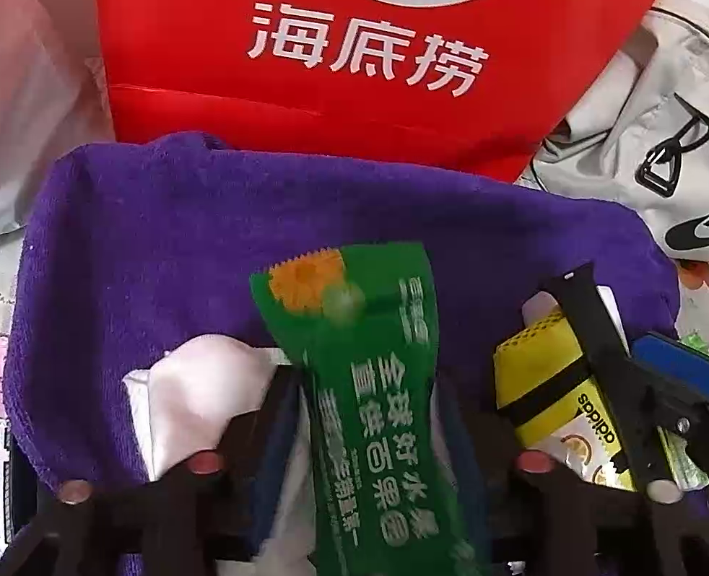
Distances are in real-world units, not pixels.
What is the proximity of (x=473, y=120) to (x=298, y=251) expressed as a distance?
104 mm

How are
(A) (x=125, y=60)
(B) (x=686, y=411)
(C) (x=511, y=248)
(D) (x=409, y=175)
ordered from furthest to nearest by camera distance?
1. (C) (x=511, y=248)
2. (D) (x=409, y=175)
3. (A) (x=125, y=60)
4. (B) (x=686, y=411)

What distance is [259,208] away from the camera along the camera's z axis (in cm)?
19.2

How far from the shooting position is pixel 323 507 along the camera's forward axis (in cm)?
11.0

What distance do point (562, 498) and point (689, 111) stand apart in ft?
0.859

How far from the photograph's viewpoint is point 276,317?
126mm

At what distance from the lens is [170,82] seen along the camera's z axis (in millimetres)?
165

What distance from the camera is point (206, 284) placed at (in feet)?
0.603

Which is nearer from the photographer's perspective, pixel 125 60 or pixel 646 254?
pixel 125 60

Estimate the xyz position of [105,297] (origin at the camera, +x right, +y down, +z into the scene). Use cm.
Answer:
(-10.4, 0.5, 16.4)

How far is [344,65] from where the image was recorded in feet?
0.535

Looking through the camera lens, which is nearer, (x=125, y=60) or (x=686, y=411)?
(x=686, y=411)

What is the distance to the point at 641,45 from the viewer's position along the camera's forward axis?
188mm

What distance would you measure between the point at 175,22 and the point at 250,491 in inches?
6.29

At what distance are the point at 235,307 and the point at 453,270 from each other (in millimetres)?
110

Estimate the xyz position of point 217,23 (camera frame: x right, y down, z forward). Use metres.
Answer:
(-0.053, -0.099, 0.141)

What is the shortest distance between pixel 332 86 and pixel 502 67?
74 mm

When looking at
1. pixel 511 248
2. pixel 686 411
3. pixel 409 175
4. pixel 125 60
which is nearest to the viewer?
pixel 686 411

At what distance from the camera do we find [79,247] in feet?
0.507

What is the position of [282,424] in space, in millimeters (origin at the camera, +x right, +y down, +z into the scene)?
(-16, 31, 97)

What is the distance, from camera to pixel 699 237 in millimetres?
269

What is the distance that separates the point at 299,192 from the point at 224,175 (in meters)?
0.034
